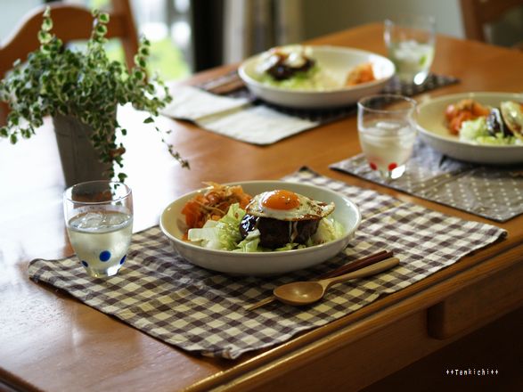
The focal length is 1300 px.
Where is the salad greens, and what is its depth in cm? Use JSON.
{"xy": [235, 242], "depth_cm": 144.7}
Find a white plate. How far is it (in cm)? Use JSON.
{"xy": [263, 259], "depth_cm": 138.4}
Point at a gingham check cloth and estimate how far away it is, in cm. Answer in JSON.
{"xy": [224, 297], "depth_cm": 138.9}
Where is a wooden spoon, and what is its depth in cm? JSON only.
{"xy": [324, 284], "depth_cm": 138.6}
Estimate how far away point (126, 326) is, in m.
1.348
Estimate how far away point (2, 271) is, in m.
1.466
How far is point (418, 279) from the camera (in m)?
1.419
